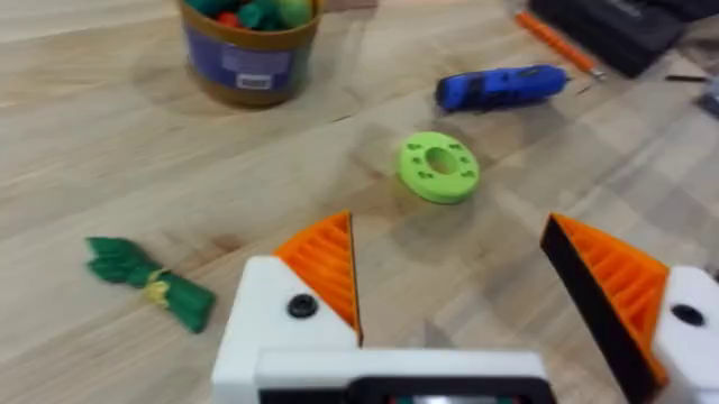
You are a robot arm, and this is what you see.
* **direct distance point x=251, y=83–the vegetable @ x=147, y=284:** 22 centimeters
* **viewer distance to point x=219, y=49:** 38 centimeters
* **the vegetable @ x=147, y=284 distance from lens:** 30 centimeters
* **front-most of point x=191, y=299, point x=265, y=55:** point x=191, y=299
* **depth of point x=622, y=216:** 48 centimeters
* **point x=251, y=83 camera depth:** 41 centimeters
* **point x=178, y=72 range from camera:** 45 centimeters
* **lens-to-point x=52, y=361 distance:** 27 centimeters
